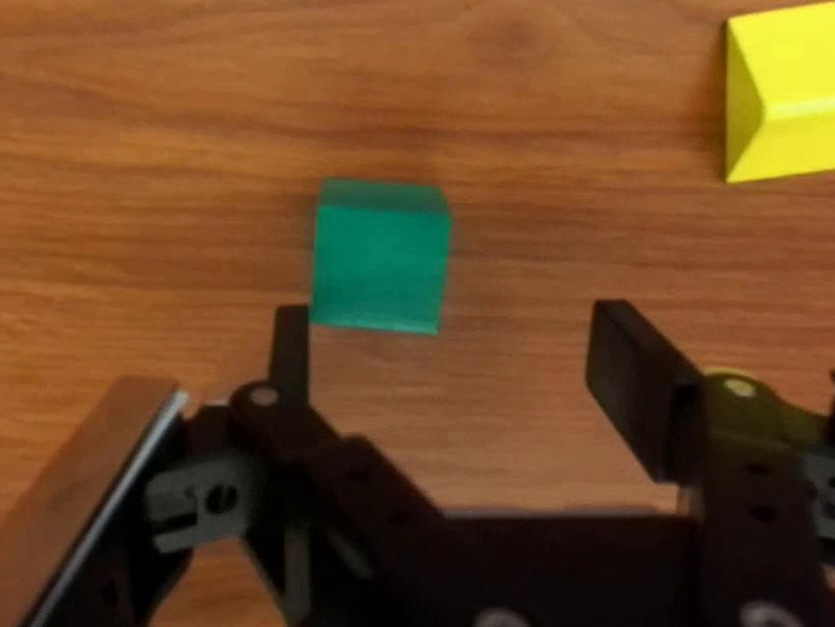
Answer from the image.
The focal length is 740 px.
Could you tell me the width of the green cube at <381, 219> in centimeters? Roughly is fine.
Probably around 3 cm.

